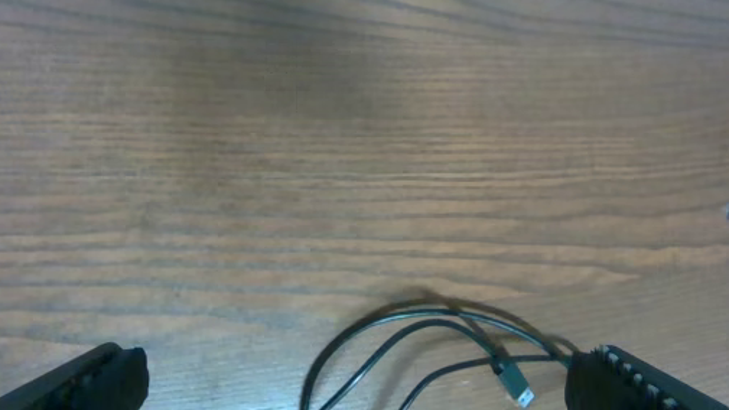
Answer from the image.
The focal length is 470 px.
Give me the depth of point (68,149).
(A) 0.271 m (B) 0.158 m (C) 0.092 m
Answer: (A)
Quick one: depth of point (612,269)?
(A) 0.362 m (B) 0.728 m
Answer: (A)
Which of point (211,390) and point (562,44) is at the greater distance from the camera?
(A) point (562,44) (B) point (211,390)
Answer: (A)
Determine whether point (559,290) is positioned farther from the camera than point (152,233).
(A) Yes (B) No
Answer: (A)
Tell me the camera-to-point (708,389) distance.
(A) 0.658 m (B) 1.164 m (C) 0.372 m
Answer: (C)
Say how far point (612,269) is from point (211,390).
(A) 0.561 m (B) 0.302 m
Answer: (B)
